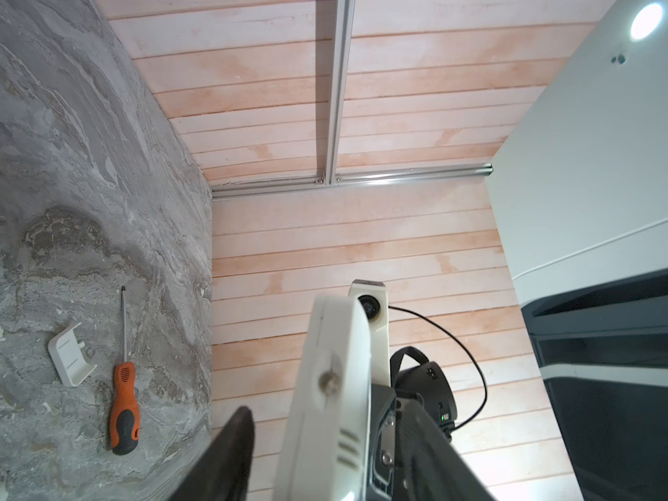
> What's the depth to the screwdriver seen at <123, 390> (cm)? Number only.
35.0
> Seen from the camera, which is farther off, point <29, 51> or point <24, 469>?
point <29, 51>
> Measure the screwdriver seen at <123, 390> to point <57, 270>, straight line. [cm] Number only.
16.2
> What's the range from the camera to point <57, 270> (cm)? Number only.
29.1
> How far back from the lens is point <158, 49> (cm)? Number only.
50.7
